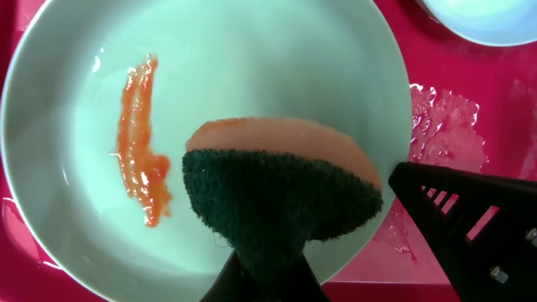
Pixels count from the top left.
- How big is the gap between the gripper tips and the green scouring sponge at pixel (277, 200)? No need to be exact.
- About 3cm
